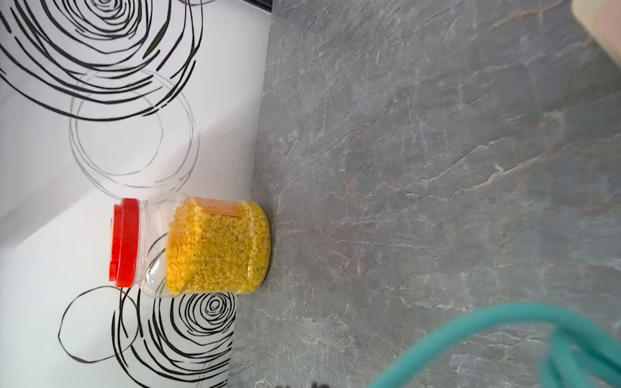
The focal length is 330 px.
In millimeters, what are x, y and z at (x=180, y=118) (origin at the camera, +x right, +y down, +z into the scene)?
(-226, -121, 567)

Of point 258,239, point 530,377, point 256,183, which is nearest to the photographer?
point 530,377

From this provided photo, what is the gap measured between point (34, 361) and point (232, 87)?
524 millimetres

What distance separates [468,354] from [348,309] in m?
0.125

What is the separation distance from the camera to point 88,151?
50.0 centimetres

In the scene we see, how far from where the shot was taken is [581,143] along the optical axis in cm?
18.5

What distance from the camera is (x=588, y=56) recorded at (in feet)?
0.617

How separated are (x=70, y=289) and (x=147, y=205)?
8.74 inches

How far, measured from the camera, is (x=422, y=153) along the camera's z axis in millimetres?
272

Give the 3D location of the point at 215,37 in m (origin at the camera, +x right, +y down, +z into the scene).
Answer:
(-0.170, -0.256, 0.588)

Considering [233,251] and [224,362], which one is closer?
[233,251]

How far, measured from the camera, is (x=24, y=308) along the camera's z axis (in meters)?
0.465

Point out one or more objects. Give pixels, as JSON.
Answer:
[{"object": "teal cable", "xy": [425, 345]}]

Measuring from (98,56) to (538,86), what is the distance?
56.4cm

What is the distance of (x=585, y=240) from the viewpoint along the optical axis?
0.580 ft

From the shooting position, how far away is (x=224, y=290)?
466 millimetres

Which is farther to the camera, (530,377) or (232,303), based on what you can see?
(232,303)

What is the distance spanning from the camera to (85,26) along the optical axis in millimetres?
491
